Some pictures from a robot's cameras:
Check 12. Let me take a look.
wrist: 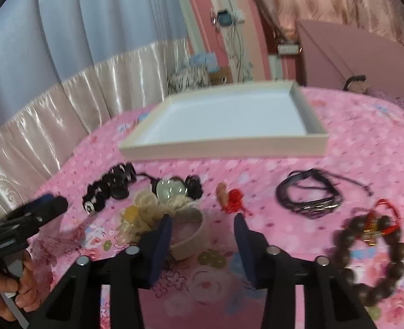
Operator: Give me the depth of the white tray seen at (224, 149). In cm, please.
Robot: 23 centimetres.
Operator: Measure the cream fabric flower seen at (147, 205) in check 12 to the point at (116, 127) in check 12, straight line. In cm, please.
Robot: 40 centimetres.
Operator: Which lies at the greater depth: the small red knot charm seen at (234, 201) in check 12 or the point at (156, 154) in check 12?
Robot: The point at (156, 154) in check 12.
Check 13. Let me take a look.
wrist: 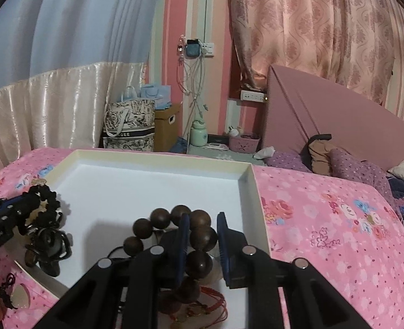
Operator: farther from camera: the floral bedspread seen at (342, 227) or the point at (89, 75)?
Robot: The point at (89, 75).
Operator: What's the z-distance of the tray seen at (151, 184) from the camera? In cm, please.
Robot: 26 centimetres.
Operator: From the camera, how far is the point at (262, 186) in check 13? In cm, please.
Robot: 26 centimetres.
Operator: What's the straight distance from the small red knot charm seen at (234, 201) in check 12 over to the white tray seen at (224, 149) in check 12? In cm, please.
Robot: 8 centimetres.
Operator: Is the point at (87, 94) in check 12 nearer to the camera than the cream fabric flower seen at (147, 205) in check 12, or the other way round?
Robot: The cream fabric flower seen at (147, 205) in check 12.
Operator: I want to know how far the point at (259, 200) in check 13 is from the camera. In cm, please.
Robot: 19 centimetres.
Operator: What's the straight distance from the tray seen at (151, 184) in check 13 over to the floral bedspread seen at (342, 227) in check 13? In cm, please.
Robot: 30 centimetres.
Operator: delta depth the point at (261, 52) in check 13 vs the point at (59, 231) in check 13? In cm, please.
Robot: 73 centimetres.
